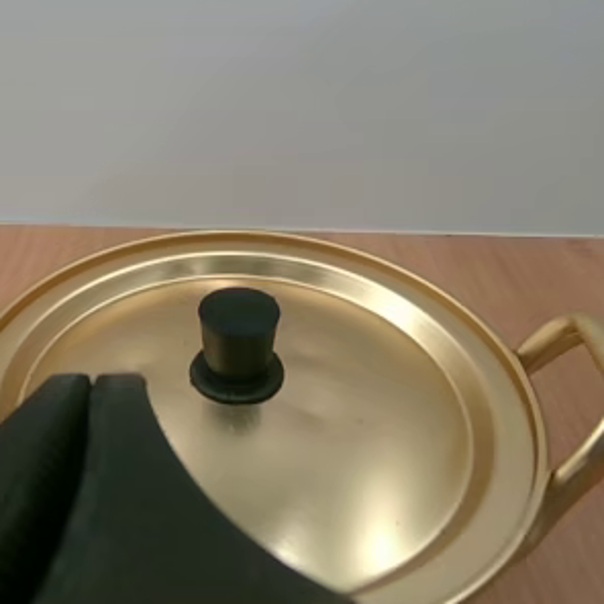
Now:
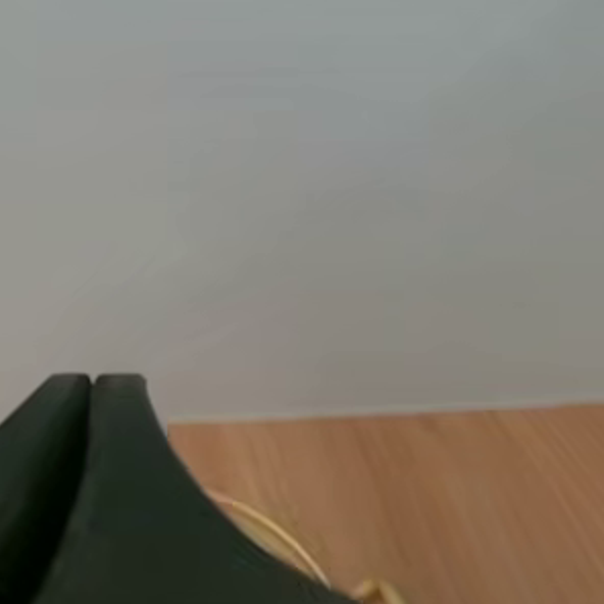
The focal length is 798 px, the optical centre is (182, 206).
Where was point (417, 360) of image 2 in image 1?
[574, 172]
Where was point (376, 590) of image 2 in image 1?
[529, 402]
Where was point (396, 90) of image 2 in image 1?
out of view
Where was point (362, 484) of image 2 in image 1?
[504, 300]
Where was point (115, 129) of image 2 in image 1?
out of view
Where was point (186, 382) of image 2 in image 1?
[295, 181]
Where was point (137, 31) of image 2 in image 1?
out of view
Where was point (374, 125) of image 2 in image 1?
out of view
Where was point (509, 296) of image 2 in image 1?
out of view
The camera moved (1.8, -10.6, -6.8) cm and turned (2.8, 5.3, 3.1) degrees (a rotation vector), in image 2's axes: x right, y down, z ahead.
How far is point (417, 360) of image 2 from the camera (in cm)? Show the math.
In image 1: (574, 172)
Lens distortion: small
Corrected for the turn = (574, 172) rotated by (-2.8, -5.3, -3.1) degrees = (484, 193)
Disparity in y = 193 − 360 = -167 px
Pixels from centre = 193 − 206 = -13 px
Depth = (focal length × move down − pixels from centre × move ahead) / disparity = (798 × (-10.6) − (-13) × (-6.8)) / (-167) = (-8458.8 − 88.4) / (-167) = -8547.2 / (-167) = 51.2 cm
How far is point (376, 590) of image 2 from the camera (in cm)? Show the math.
In image 1: (529, 402)
Lens distortion: small
Corrected for the turn = (529, 402) rotated by (-2.8, -5.3, -3.1) degrees = (459, 419)
Disparity in y = 419 − 590 = -171 px
Pixels from centre = 419 − 206 = 213 px
Depth = (focal length × move down − pixels from centre × move ahead) / disparity = (798 × (-10.6) − 213 × (-6.8)) / (-171) = (-8458.8 − (-1448.4)) / (-171) = -7010.4 / (-171) = 41.0 cm
